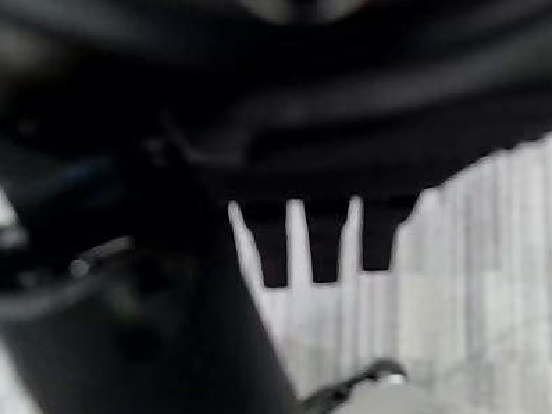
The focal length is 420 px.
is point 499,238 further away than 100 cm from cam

No

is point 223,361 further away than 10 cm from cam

No

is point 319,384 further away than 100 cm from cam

No

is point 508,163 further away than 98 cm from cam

No

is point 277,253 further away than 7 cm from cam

Yes

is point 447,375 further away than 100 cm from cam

No

